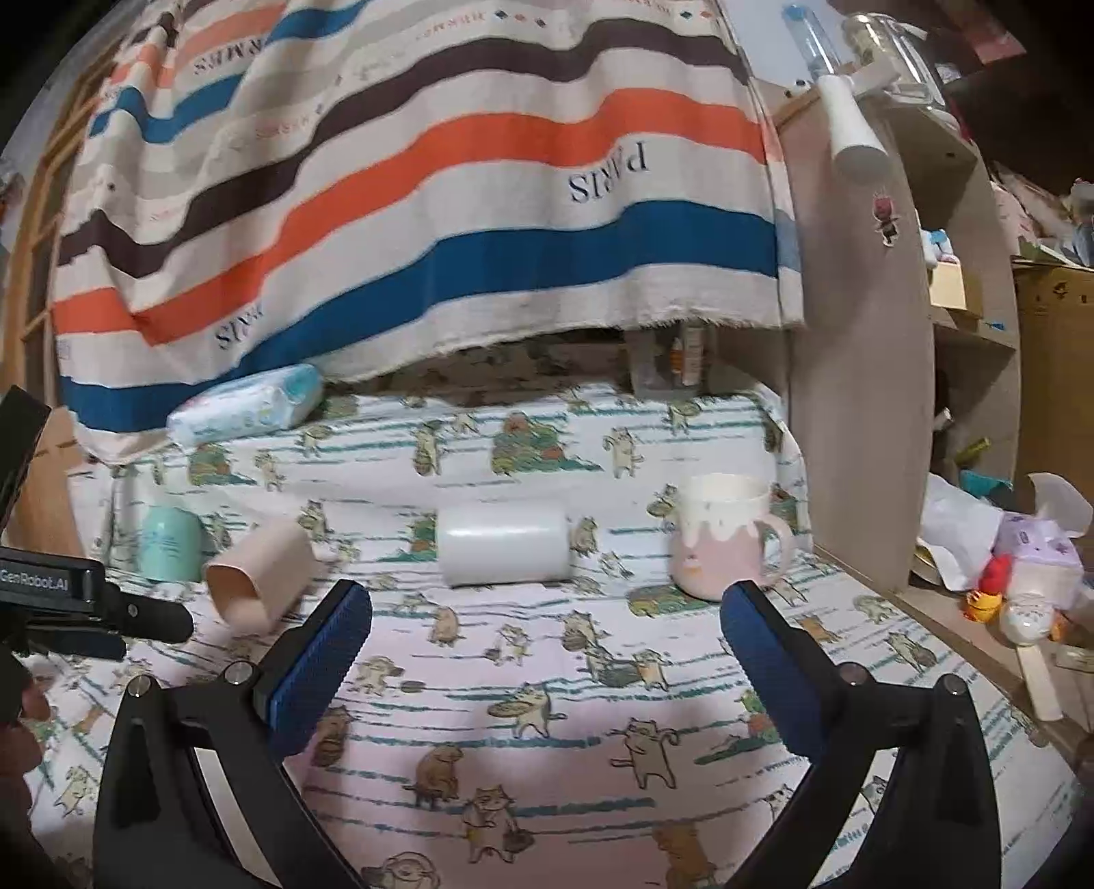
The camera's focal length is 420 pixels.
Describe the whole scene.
A two-jawed gripper with blue pads reaches over a surface covered in cat-patterned fabric, where several cups and a mug are set out. A striped curtain-like cloth hangs behind them. Cluttered shelves stand on the right.

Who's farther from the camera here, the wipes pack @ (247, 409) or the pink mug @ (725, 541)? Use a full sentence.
Of the wipes pack @ (247, 409) and the pink mug @ (725, 541), the camera is farther from the wipes pack.

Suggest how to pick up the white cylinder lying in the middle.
Grip gently around its middle so it doesn't roll.

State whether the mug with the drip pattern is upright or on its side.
It is standing upright.

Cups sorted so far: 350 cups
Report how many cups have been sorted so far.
350 cups have been sorted so far.

